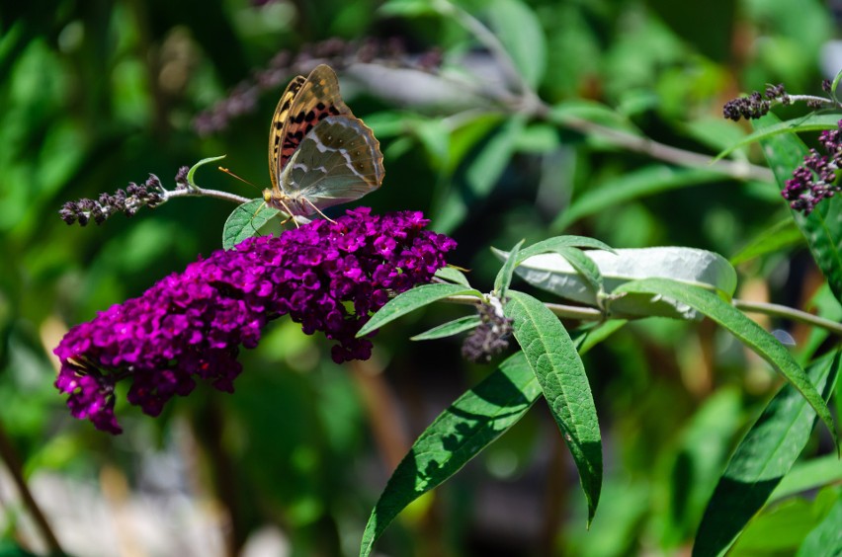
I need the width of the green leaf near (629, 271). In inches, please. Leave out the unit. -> 0.7
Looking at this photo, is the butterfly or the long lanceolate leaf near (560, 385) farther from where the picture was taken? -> butterfly
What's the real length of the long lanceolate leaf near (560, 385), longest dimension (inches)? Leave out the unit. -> 2.3
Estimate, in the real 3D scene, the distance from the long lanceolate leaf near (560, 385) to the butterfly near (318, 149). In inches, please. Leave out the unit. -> 4.9
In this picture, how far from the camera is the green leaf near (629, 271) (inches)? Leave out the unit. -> 15.6
